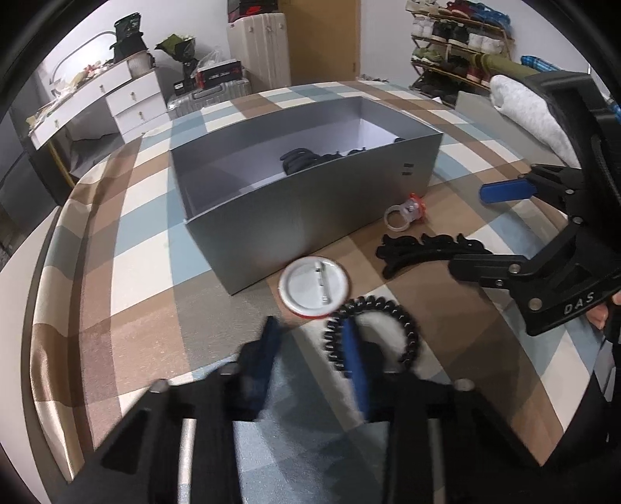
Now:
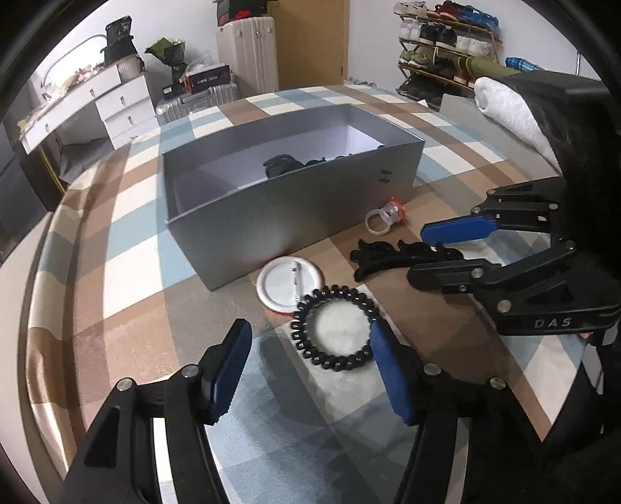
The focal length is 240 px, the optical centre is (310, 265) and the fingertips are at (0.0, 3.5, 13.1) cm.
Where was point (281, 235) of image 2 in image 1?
[303, 235]
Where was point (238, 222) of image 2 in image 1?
[257, 219]
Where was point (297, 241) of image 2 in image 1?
[318, 240]
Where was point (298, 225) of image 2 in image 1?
[319, 224]
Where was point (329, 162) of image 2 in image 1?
[349, 156]
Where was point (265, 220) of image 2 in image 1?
[286, 219]
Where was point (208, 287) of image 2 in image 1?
[228, 291]
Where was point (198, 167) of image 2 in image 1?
[211, 162]
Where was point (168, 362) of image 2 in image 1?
[177, 362]
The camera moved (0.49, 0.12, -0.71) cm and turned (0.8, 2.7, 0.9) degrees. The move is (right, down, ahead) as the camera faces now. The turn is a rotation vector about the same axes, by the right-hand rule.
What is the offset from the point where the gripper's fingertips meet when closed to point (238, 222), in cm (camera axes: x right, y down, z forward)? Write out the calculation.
In image 1: (257, 219)
Lens distortion: small
With the camera's turn undone = (257, 219) rotated by (-0.8, -2.7, -0.9) degrees = (244, 223)
Parallax in x = 244 - 238 = 6 px, too small to triangulate
Depth by eye ≈ 12.0 cm
Right of the camera ≈ -3.8 cm
Down from the camera ≈ -2.2 cm
From the fingertips = (right, down, depth) - fingertips = (-3.8, -2.2, 12.0) - (0.0, 3.5, 13.1) = (-3.8, -5.7, -1.1) cm
Would the fingertips close on that exact spot? no
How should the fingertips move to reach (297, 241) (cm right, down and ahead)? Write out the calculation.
In image 1: (318, 240)
Lens distortion: small
With the camera's turn undone = (318, 240) rotated by (-0.8, -2.7, -0.9) degrees = (306, 243)
Parallax in x = 306 - 297 = 9 px, too small to triangulate
Depth by eye ≈ 15.8 cm
Right of the camera = (x - centre x) × depth / focal length = (297 - 310) × 15.8 / 240 = -0.9 cm
Down from the camera = (y - centre y) × depth / focal length = (241 - 265) × 15.8 / 240 = -1.6 cm
From the fingertips = (right, down, depth) - fingertips = (-0.9, -1.6, 15.8) - (0.0, 3.5, 13.1) = (-0.9, -5.1, 2.7) cm
Would the fingertips close on that exact spot? no
